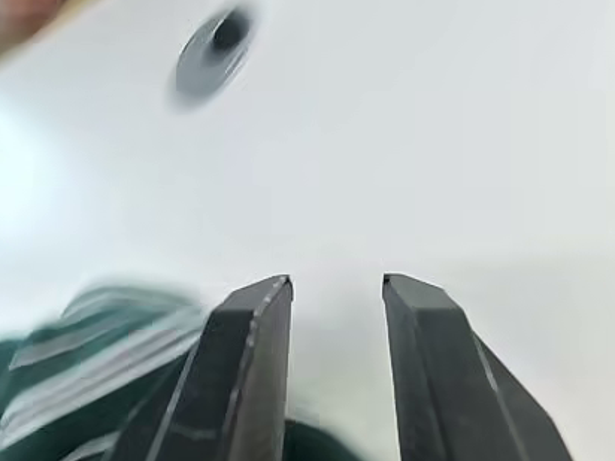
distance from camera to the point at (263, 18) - 25.5 cm
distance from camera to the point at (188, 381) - 6.2 cm
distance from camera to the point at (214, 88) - 25.1 cm
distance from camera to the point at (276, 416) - 7.5 cm
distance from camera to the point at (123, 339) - 15.8 cm
